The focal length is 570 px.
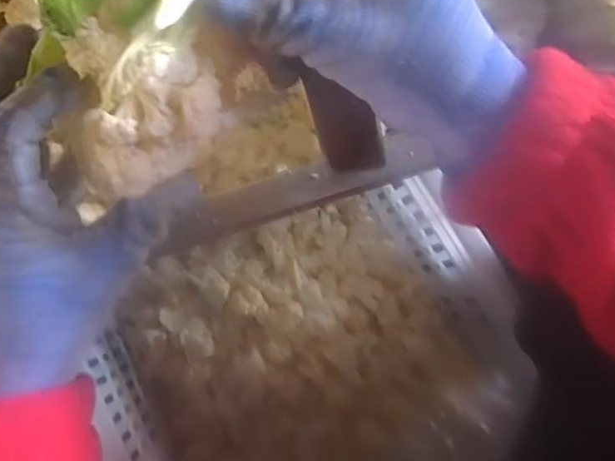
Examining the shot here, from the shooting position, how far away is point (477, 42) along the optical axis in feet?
0.662

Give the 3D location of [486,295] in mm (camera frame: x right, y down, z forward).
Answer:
(150, 51, 530)

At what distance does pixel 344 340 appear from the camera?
0.615 m

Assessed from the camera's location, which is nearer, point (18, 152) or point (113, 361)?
point (18, 152)

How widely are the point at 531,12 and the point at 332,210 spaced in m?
0.401

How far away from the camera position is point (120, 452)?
0.494m

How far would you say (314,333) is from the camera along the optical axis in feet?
1.954

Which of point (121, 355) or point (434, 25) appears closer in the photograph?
point (434, 25)

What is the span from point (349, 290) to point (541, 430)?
0.817 ft

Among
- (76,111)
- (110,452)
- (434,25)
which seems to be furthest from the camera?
(110,452)

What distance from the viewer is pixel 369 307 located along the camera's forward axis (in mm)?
628

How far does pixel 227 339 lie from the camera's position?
0.616 meters

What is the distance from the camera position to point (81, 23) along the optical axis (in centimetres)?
19.6

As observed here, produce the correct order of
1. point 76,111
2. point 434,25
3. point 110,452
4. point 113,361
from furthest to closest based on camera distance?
1. point 113,361
2. point 110,452
3. point 76,111
4. point 434,25

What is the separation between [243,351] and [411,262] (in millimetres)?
202

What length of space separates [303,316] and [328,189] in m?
0.298

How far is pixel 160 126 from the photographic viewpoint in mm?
215

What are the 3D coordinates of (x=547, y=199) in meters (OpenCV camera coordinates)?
(0.085, -0.013, 0.217)

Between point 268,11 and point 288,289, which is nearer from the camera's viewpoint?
point 268,11

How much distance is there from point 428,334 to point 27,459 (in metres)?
0.468

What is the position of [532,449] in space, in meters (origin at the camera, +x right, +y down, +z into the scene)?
(0.142, 0.137, 0.422)

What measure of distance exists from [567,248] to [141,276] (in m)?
0.517

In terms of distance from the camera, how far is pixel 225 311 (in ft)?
2.022
